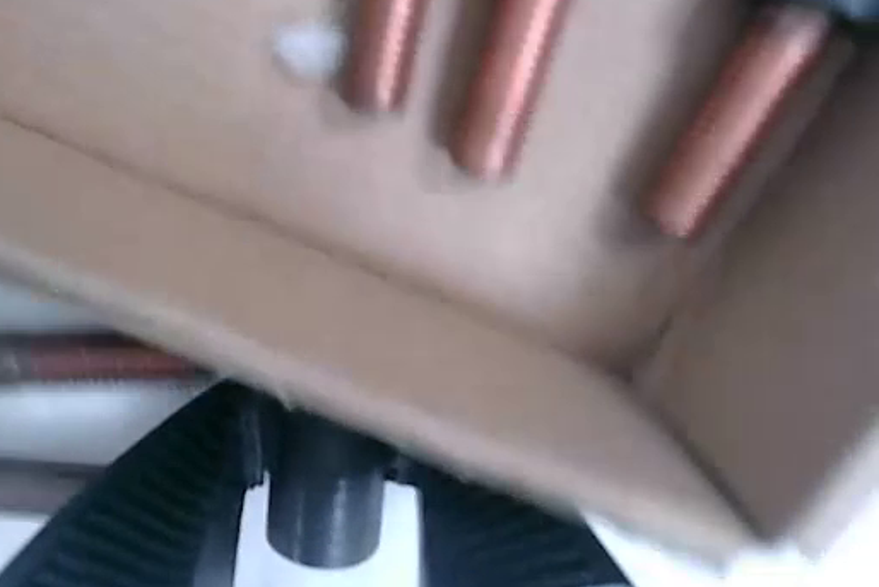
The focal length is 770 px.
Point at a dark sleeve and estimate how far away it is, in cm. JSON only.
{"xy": [327, 526], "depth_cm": 11.9}
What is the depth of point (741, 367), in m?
0.100
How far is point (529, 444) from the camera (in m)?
0.086
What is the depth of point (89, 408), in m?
0.133
